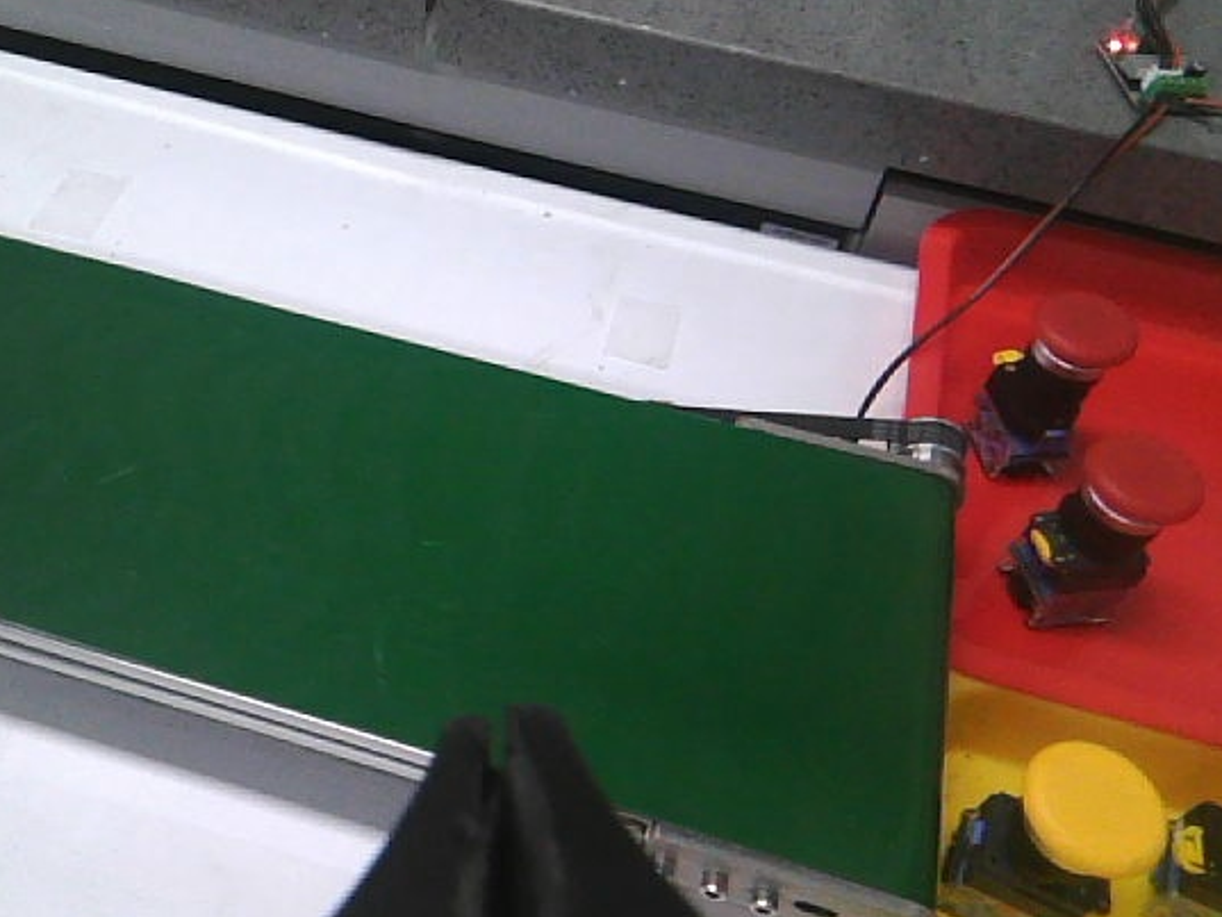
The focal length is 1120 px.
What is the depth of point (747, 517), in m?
0.370
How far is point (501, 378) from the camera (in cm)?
39.8
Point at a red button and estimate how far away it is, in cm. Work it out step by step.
Location: (1084, 328)
Opposite edges: (1036, 331), (1136, 331)
Size in the image = 1136 - 1036 = 100 px
Real size ≈ 3.6 cm
Distance from the camera = focal length × real size / size in the image = 1120 × 3.6 / 100 = 40.3 cm
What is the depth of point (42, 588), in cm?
33.9
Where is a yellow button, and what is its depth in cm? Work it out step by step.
Location: (1095, 811)
Opposite edges: (1025, 810), (1163, 810)
Size in the image = 1163 - 1025 = 138 px
Real size ≈ 3.7 cm
Distance from the camera = focal length × real size / size in the image = 1120 × 3.7 / 138 = 30.0 cm
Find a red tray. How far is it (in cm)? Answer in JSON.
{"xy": [1154, 667], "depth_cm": 42.4}
